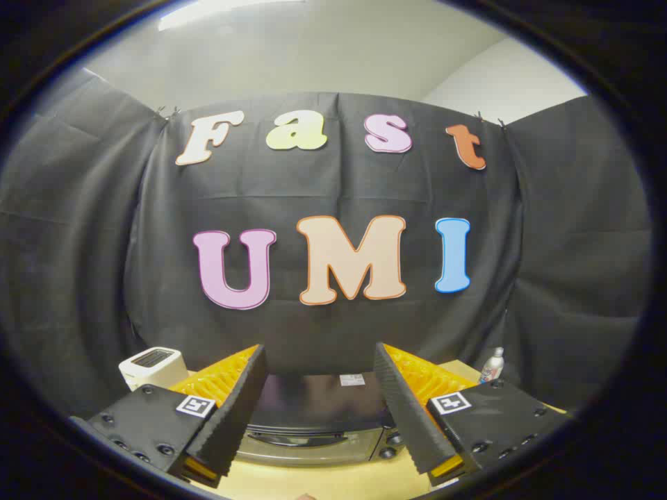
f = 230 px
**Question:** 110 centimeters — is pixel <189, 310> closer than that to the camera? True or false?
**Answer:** true

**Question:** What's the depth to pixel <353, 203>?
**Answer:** 74.7 centimeters

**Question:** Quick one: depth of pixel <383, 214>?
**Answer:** 75.6 centimeters

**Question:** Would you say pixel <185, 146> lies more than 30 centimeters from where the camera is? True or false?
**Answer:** true

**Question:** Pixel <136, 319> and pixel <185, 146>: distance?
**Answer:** 85.9 centimeters

